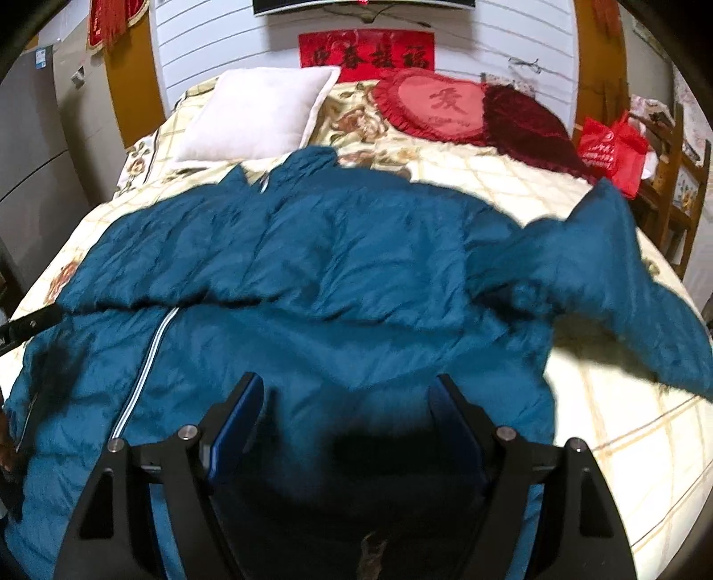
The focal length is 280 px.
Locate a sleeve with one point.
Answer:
[624, 267]

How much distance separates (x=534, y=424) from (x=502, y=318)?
2.81 inches

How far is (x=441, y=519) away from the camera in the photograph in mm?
87

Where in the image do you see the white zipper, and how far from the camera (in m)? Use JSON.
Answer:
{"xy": [151, 357], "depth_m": 0.166}

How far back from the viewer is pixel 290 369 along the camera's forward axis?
147mm

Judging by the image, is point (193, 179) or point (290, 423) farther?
point (193, 179)

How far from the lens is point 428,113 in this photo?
697 millimetres

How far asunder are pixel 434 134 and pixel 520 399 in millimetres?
872

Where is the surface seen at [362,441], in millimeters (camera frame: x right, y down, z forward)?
(8, 64, 119)

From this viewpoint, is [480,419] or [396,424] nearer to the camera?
[480,419]

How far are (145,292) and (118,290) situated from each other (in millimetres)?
48

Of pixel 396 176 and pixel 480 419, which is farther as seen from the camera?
pixel 396 176

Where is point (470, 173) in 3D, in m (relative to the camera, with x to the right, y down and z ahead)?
(0.230, -0.239, 0.420)

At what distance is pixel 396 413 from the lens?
12.6 centimetres

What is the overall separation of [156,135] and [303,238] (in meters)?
0.912

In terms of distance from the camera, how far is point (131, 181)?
0.663 meters

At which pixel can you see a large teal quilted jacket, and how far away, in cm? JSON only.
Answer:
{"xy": [312, 267], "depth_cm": 19.5}

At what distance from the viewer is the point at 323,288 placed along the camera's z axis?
18.9cm

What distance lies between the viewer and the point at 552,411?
107 mm

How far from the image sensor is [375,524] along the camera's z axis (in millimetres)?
91
